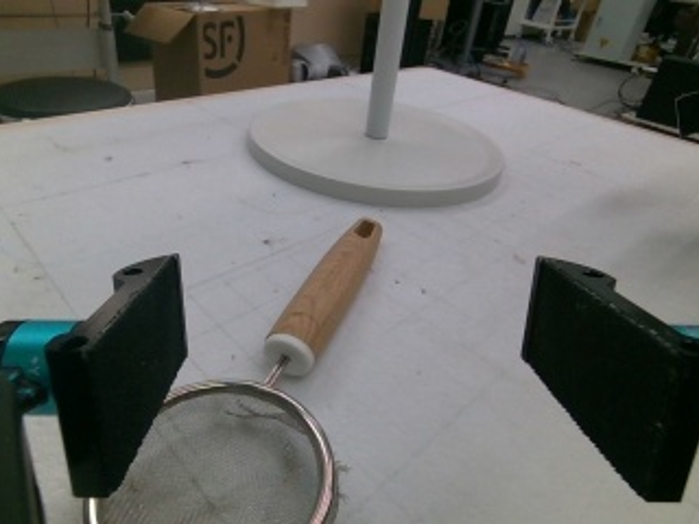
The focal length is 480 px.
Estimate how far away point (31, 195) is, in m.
0.290
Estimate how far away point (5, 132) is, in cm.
36.5
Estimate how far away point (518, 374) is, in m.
0.204
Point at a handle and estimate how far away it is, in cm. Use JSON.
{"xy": [304, 326], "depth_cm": 18.7}
